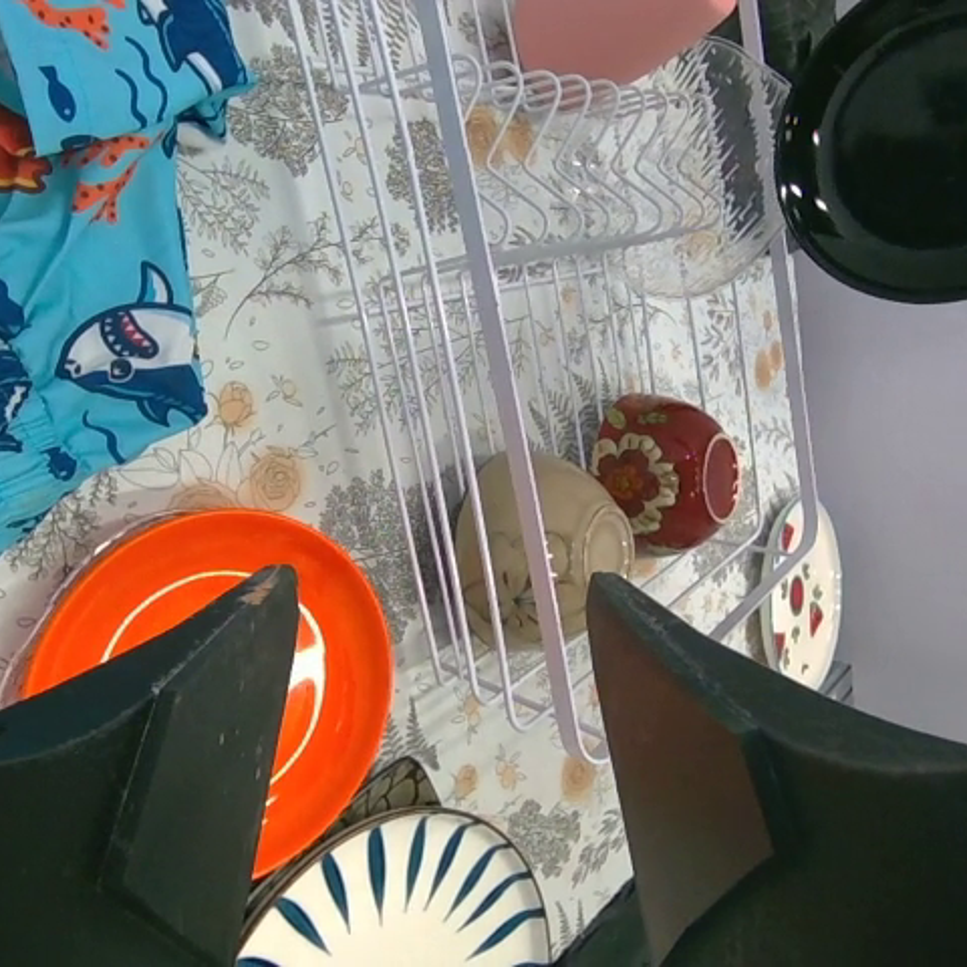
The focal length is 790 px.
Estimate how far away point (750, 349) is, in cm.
75.0
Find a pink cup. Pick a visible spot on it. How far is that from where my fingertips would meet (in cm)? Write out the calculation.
Where the fingertips would meet: at (440, 586), depth ~ 14.9 cm
Pink cup: at (595, 31), depth ~ 41.8 cm
Ahead = object depth - fingertip depth = 41.8 - 14.9 = 26.9 cm
Right of the fingertips ~ 8.0 cm
Down from the fingertips ~ -26.3 cm
Straight-line distance = sqrt(ahead**2 + right**2 + down**2) = sqrt(26.9**2 + 8.0**2 + (-26.3)**2) = 38.5 cm
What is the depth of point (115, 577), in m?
0.286
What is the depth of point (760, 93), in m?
0.452
